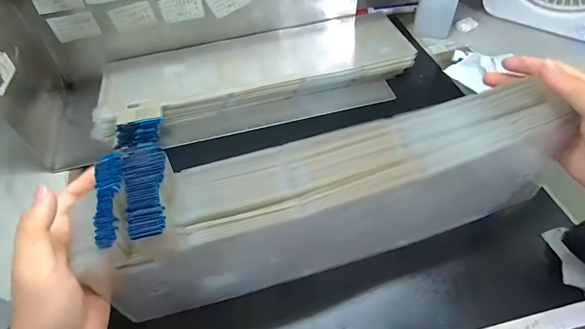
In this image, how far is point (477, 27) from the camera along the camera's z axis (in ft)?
2.032

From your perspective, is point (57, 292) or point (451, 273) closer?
point (57, 292)

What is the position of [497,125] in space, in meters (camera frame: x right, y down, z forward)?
(0.174, -0.034, 0.329)

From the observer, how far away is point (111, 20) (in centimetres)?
51.4

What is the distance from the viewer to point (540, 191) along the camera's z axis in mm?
430

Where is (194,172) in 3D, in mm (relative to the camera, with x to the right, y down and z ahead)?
(-83, 7, 312)

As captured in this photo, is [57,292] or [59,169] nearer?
[57,292]

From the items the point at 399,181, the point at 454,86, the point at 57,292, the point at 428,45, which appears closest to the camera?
the point at 57,292

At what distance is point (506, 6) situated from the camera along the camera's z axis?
62.0 centimetres

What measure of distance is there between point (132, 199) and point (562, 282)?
0.393 m

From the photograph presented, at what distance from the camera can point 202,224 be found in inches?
11.05

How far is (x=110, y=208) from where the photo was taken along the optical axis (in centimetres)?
26.0

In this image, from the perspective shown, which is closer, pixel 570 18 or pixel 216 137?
pixel 216 137

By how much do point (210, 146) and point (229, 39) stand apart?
188 mm

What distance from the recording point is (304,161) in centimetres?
31.2

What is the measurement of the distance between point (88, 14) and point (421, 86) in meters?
0.487

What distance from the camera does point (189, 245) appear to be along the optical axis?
0.273 m

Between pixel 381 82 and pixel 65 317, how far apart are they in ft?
1.511

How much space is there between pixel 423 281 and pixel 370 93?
0.268m

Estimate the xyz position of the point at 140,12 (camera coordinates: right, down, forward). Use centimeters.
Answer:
(-21.9, -22.0, 51.5)

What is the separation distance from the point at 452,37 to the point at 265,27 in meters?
0.306

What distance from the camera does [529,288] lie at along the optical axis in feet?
1.242

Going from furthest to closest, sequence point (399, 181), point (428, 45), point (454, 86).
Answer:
1. point (428, 45)
2. point (454, 86)
3. point (399, 181)
